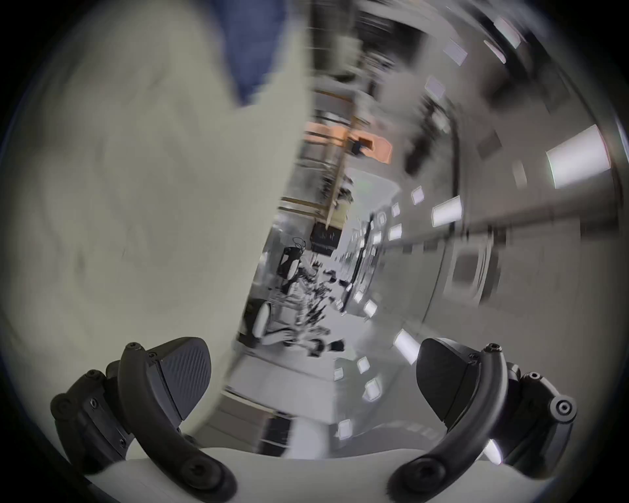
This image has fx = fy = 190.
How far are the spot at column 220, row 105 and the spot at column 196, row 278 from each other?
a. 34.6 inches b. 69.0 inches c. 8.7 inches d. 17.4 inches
d.
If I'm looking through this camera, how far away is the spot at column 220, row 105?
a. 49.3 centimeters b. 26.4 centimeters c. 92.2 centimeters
b.
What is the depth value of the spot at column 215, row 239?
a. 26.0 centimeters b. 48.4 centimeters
b.
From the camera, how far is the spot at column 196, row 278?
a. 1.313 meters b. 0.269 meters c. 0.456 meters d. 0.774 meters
c.
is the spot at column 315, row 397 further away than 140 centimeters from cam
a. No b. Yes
b.
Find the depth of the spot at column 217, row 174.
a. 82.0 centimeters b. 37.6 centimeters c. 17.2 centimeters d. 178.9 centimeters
b.
